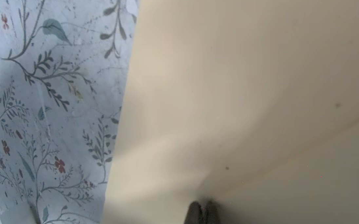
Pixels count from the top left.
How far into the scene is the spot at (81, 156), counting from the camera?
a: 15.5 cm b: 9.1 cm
a

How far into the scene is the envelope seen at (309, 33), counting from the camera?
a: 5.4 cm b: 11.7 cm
a

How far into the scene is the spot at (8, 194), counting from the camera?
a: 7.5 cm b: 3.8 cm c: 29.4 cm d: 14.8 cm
c

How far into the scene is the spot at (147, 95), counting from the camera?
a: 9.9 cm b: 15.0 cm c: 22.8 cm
a

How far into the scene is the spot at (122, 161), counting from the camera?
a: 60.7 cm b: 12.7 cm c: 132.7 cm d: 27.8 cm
b

